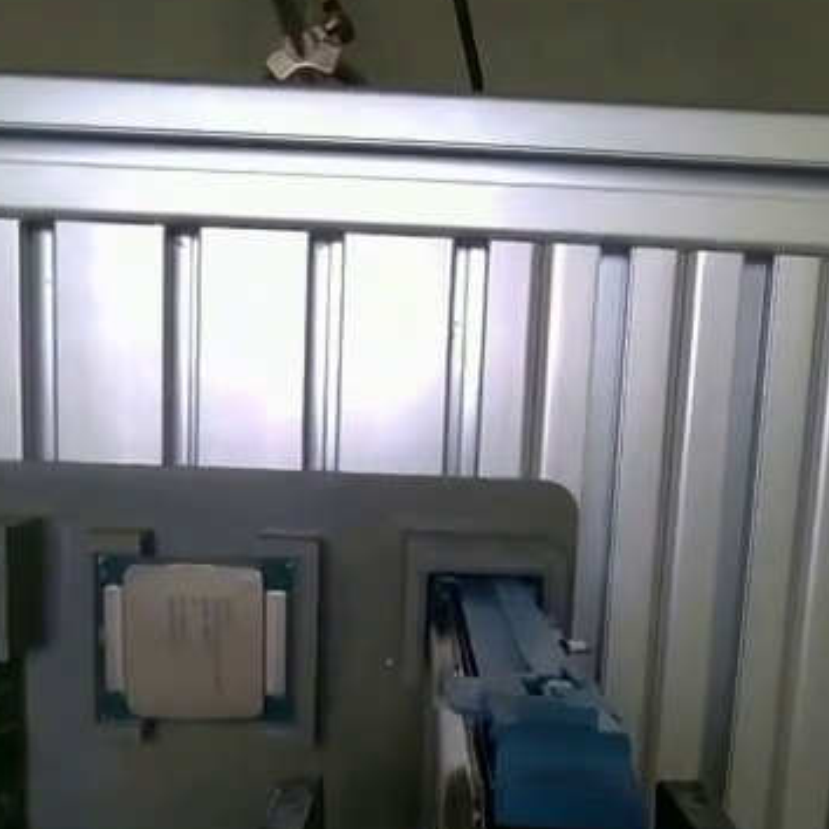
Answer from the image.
**Question:** For this image, determine the depth of the small silver chip. Give it in centimeters. Don't use digits.
**Answer:** twenty-four centimetres

**Question:** What's the small silver chip's width, in centimeters? Don't use digits.
**Answer:** four centimetres

